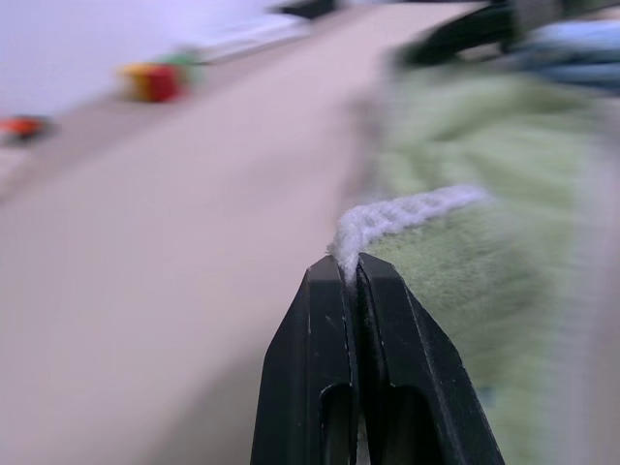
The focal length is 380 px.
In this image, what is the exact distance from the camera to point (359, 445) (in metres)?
0.065

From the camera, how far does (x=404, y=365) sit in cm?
6.0

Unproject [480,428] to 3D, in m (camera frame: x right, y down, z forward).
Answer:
(0.025, 0.028, 0.055)

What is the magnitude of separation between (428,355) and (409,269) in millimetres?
41

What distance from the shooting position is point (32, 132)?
456 mm

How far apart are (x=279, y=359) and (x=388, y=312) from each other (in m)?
0.021

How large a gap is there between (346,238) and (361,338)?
0.032 m

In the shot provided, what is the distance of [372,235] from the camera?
0.097 metres

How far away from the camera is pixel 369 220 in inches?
3.86

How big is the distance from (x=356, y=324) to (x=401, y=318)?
11mm

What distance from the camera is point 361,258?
0.087m

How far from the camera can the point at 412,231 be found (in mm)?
104

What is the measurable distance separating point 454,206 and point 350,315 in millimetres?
57

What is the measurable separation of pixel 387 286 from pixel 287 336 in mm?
22

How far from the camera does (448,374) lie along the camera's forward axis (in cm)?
6.1

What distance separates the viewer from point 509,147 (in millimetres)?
237

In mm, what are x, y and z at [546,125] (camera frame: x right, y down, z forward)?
(160, -74, 253)

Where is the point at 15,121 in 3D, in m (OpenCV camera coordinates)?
(-0.337, -0.130, 0.429)

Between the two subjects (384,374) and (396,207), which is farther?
(396,207)
